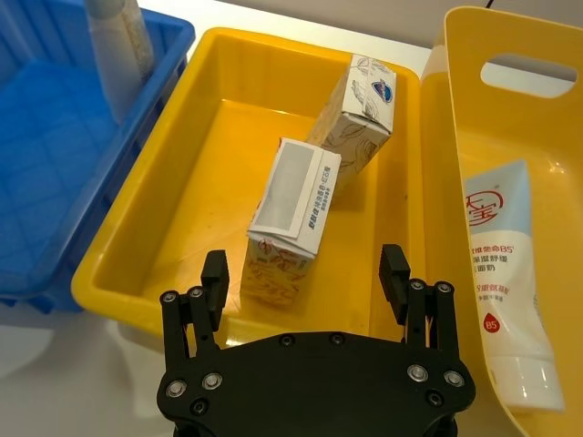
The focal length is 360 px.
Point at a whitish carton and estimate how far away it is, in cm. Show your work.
Location: (286, 228)
Opposite edges: (255, 213), (321, 232)
Apparent size = sqrt((321 - 255)^2 + (232 - 213)^2) = 69 px
Physical size ≈ 3.2 cm
Depth = focal length * physical size / apparent size = 360 * 3.2 / 69 = 16.7 cm
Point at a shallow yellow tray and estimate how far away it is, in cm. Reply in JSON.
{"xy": [250, 90], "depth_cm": 32.7}
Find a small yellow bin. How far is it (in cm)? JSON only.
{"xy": [480, 127], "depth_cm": 36.2}
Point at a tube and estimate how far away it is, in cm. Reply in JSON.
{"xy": [519, 350], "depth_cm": 21.0}
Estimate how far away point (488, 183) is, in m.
0.286
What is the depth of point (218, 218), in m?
0.277
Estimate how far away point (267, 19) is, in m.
0.421
